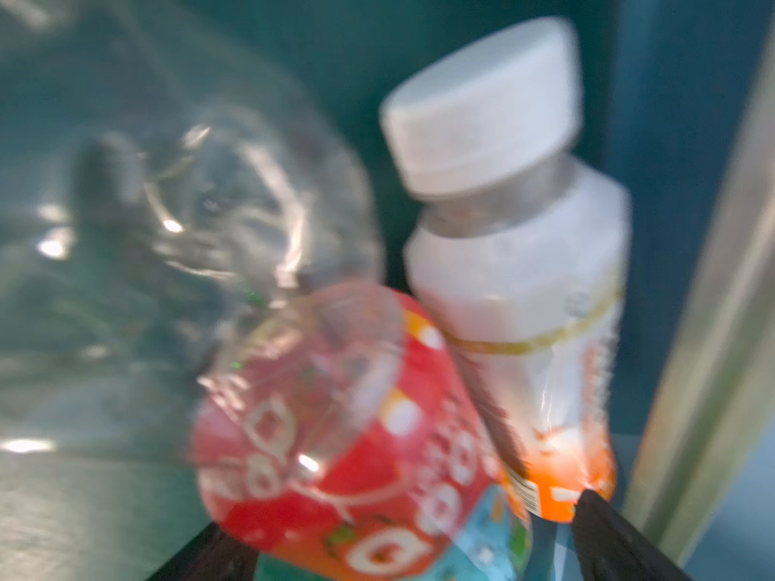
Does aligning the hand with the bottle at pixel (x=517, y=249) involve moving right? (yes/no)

Yes.

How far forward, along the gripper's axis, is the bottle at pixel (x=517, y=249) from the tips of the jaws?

It's 0.6 centimeters.

